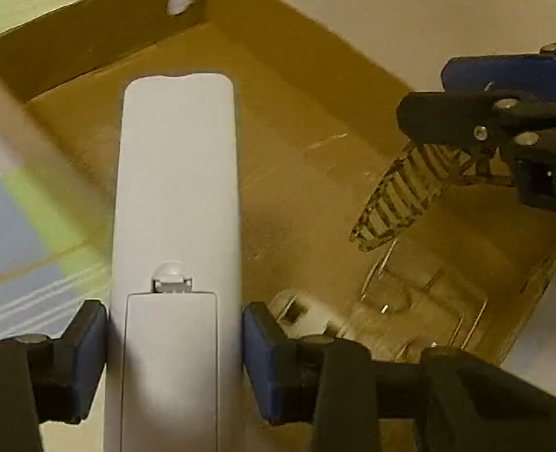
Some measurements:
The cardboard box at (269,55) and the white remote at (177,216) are 30.2 centimetres apart.
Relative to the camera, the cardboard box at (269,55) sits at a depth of 43.5 centimetres.
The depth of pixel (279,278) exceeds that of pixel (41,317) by 4.7 centimetres.
